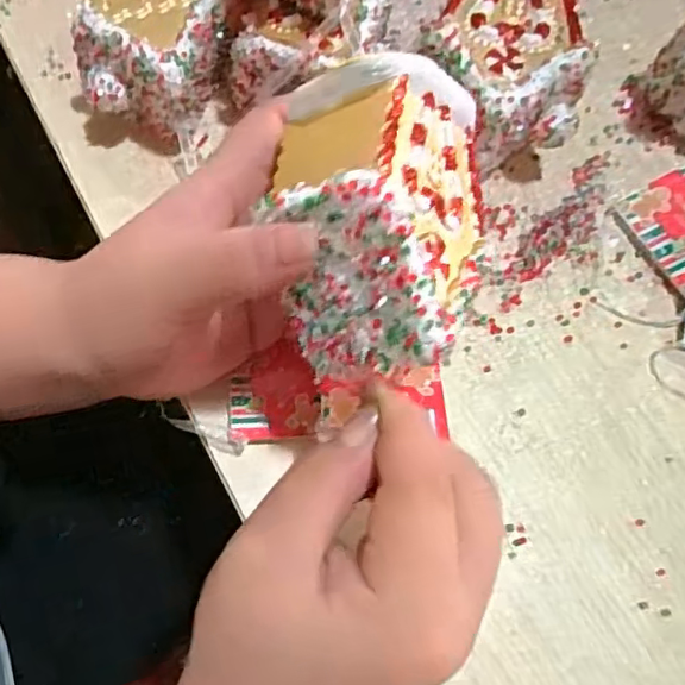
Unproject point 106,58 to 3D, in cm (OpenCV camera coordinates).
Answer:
(-10.0, -11.8, 28.5)

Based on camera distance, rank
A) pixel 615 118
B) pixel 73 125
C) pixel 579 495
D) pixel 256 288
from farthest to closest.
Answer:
pixel 615 118 → pixel 73 125 → pixel 579 495 → pixel 256 288

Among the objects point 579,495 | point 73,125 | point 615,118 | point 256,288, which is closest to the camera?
point 256,288

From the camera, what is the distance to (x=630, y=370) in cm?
29.8

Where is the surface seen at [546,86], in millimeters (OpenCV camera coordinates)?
(73, -97, 293)

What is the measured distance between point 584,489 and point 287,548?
13.6 centimetres

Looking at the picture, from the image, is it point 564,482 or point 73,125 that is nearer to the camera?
point 564,482

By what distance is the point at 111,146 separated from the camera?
1.017ft

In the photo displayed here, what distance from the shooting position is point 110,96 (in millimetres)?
287

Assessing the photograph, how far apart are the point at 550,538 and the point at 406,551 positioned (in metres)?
0.104

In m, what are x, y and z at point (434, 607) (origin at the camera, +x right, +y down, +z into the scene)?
(0.021, 0.067, 0.181)

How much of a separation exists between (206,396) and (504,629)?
0.441 feet

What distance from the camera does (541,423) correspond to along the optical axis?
284mm

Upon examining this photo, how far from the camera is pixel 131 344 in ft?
0.694

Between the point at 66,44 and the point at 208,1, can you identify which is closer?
the point at 208,1

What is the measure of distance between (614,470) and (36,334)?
0.216 meters

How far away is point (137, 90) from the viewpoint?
29.3 centimetres

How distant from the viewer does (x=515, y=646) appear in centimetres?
25.0

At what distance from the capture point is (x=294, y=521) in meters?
0.189

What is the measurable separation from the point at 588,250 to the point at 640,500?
103mm

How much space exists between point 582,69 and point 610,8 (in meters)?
0.101

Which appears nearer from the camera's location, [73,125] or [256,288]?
[256,288]

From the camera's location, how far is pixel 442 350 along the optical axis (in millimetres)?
193
